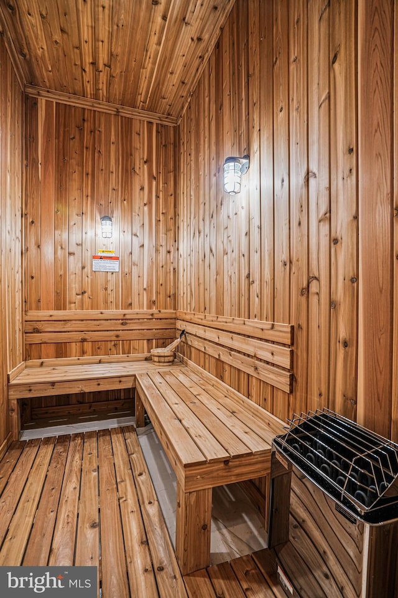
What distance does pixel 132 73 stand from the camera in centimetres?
288

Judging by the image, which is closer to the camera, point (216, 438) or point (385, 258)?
point (385, 258)

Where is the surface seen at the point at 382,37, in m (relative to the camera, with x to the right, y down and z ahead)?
(0.68, -0.97, 1.07)

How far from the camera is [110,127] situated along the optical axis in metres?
3.39

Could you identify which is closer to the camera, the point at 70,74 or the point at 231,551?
the point at 231,551

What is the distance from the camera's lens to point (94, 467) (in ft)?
7.22

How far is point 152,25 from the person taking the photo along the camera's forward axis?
7.72 ft

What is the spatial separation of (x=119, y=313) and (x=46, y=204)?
143 centimetres

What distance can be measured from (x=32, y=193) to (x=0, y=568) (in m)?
3.09

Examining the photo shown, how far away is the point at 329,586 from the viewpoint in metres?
0.89

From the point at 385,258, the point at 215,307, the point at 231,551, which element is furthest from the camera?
the point at 215,307

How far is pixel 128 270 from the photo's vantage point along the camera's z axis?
3.47 meters

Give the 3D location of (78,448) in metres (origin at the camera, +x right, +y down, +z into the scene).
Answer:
(-1.05, 1.30, 2.49)

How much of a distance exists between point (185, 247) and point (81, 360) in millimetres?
1753

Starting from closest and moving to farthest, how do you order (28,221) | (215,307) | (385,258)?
(385,258) < (215,307) < (28,221)

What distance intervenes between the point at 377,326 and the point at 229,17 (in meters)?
2.56

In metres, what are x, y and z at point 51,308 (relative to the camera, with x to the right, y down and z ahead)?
(-1.63, 0.11, 3.17)

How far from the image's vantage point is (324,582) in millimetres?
904

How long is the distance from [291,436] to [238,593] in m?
0.74

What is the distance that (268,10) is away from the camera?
1.74m

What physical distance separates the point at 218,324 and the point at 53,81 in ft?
10.1

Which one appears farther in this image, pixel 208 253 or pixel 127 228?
pixel 127 228

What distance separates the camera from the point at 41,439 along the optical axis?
104 inches
